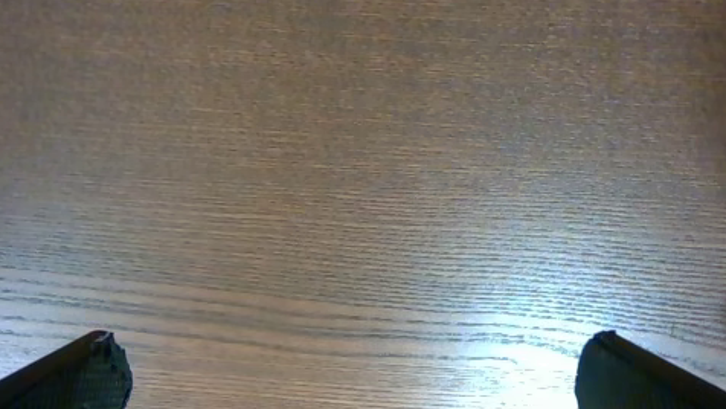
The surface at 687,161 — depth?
8.4 inches

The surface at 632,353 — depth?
3.3 inches

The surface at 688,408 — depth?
2.7 inches

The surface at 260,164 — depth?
8.5 inches

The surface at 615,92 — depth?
8.1 inches

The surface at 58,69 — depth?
8.1 inches

